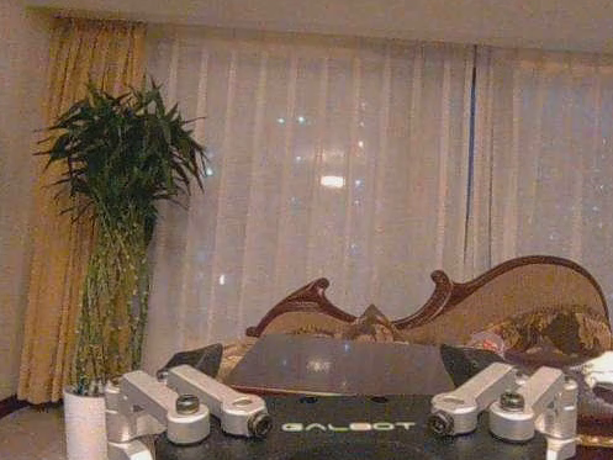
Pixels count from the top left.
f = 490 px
What distance is the point at (x=530, y=65) from the camera at in feet? Format: JSON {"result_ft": 10.2}
Please report the distance between the lens and the point at (x=337, y=296). (in feet) Format: JSON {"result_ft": 9.8}
The point at (x=197, y=58) from the point at (x=11, y=395), distance in feet? Format: JSON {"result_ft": 7.6}
Report the depth value at the point at (x=139, y=58). (in feet) Format: JSON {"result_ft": 9.9}
quick q: the point at (x=83, y=334) farther from cam than the point at (x=197, y=58)? Format: JSON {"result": false}
I need to know: is the point at (x=189, y=93) over 18 ft from the camera? Format: JSON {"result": false}
Give me the depth of the point at (x=11, y=395). (in feet) Format: JSON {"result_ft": 9.2}
Give the 3D distance separating the point at (x=139, y=58) and the point at (x=337, y=296). (in feet) Format: JSON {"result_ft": 6.2}
